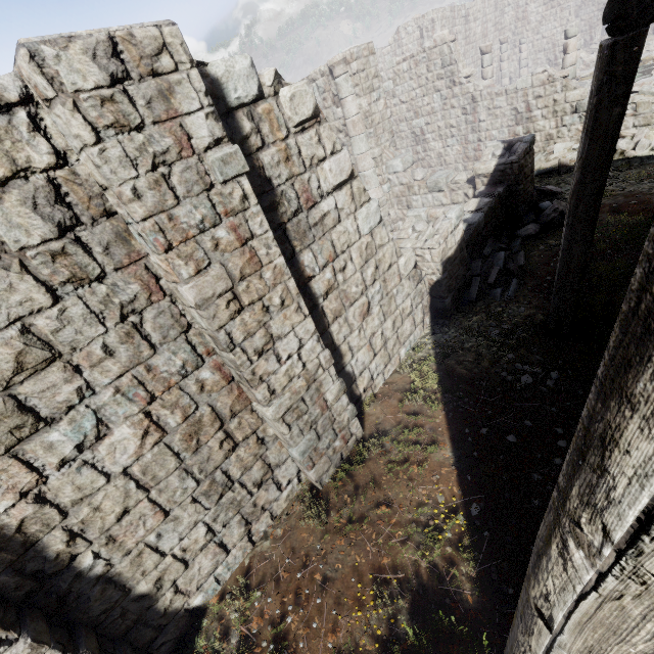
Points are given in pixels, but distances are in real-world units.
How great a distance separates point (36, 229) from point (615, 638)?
14.4 feet

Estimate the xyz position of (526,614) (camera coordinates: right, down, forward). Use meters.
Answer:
(1.12, 1.62, 1.84)

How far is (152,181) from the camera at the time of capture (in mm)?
3016

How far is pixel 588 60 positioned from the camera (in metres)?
25.2

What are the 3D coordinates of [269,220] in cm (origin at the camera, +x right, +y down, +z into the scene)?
(-78, -145, 443)

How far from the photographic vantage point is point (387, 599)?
162 inches

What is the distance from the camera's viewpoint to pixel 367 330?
21.2 feet

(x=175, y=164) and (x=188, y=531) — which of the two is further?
(x=188, y=531)

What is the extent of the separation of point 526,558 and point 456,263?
5.86m

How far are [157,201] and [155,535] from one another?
396 centimetres

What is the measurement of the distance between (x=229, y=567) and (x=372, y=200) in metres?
6.44

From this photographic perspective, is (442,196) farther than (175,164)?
Yes

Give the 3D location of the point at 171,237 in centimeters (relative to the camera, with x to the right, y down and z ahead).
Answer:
(-153, -88, 321)

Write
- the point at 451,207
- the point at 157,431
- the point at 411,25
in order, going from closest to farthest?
the point at 157,431
the point at 451,207
the point at 411,25

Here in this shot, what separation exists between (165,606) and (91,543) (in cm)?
162

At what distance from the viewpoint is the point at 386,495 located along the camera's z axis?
17.0ft

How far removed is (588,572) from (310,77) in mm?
15174

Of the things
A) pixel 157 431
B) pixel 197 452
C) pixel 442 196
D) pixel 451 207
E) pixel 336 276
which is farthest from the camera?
pixel 442 196

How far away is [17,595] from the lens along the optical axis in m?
3.19

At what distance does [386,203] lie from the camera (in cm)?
1330

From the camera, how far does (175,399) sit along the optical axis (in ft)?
12.9

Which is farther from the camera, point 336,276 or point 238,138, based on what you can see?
point 336,276

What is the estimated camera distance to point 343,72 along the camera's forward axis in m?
10.9
